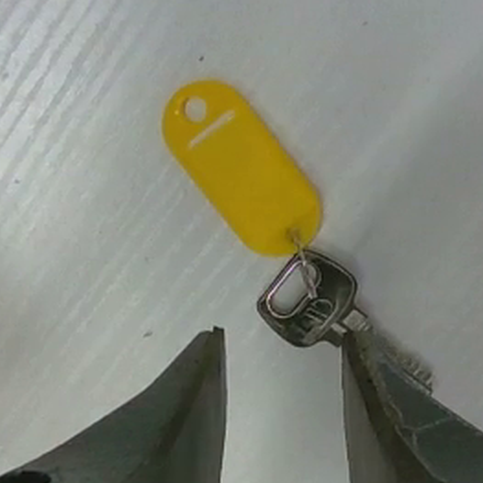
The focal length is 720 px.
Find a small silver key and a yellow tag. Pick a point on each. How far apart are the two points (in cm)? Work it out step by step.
Small silver key: pixel (324, 314), depth ≈ 18.4 cm
Yellow tag: pixel (213, 133), depth ≈ 17.5 cm
Offset across the image ≈ 5.3 cm
Depth offset = 18.4 - 17.5 = 0.9 cm
Straight-line distance = sqrt(offset across the image^2 + depth offset^2) = sqrt(5.3^2 + 0.9^2) = 5.4 cm
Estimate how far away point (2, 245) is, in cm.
18.0
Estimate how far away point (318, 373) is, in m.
0.189
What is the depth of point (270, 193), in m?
0.178
